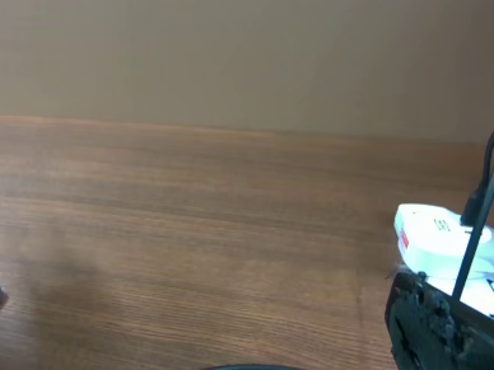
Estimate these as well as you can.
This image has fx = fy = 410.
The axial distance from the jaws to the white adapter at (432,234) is 18.7 cm.
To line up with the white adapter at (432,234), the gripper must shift right.
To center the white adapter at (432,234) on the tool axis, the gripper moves 18.6 cm right and 12.7 cm down.
